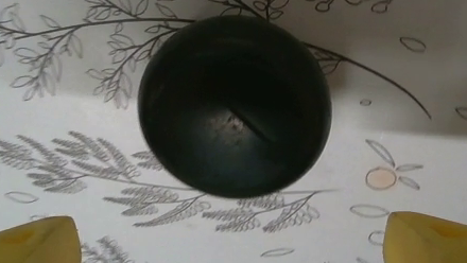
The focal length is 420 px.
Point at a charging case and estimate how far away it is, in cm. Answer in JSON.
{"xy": [232, 107], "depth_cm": 9.9}
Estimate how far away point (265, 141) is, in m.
0.100
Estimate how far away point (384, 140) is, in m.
0.117
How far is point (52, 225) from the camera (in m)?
0.084
